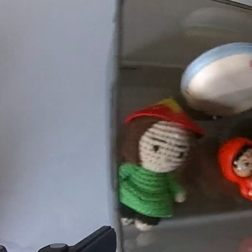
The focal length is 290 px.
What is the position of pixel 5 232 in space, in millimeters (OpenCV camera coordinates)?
(-125, 98, 256)

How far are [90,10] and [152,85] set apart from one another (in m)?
0.109

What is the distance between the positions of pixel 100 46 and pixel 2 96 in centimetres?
11.1

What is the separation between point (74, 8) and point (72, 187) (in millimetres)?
186

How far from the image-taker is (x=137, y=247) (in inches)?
10.86

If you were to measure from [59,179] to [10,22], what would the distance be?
173mm

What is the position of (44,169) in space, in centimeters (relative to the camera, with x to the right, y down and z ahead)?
(-8.1, 3.9, 27.2)

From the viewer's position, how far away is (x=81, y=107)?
28.6cm

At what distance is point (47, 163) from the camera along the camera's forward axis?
0.896ft

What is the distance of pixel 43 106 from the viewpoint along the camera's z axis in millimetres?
279

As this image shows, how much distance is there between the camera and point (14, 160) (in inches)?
10.54

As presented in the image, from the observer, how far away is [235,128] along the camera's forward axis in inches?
11.97

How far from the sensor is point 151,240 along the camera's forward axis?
0.279m

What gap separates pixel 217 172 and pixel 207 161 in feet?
0.056

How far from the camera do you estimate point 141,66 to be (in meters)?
0.295

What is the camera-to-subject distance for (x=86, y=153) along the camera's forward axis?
0.923 feet

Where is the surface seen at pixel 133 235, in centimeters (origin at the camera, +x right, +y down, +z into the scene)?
(0.5, 10.9, 27.9)

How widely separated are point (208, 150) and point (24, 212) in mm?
201
